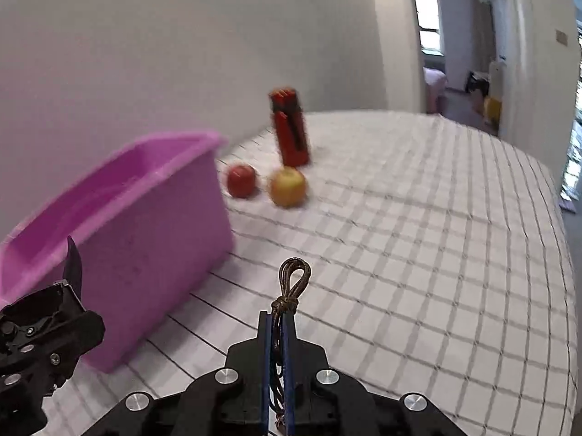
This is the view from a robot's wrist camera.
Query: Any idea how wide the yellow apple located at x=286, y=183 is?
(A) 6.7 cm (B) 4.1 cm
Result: A
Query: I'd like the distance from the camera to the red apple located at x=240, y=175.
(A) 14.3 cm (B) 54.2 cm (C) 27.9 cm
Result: B
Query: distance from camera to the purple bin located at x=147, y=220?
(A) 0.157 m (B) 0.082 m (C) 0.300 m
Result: C
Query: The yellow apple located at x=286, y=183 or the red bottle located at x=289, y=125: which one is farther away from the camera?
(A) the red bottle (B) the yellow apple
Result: A
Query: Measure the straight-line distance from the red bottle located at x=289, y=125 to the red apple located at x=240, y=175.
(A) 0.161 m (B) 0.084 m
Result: A
